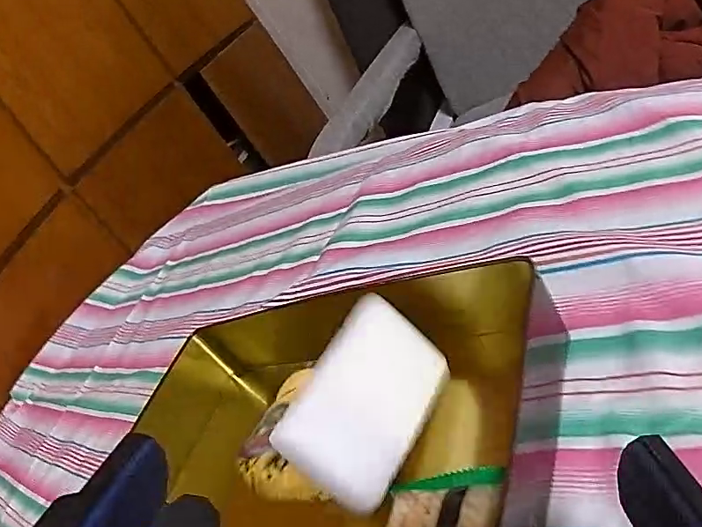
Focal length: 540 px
**If the robot picked up the white sponge at [352, 426], which horizontal direction would it need to carry it to reach the red-brown garment at [670, 8]? Return JSON.**
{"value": "right"}

**The white sponge at [352, 426] is fixed. To meet it, should the red-brown garment at [670, 8] go farther from the camera or closer to the camera? Reply with one of those two words. Return JSON.**
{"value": "closer"}

**I'm curious, is the white sponge at [352, 426] narrower than 3 centimetres? Return JSON.**
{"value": false}

**To be placed on the red-brown garment at [670, 8], does the white sponge at [352, 426] have to go down or up in the frame? Return JSON.**
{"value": "up"}

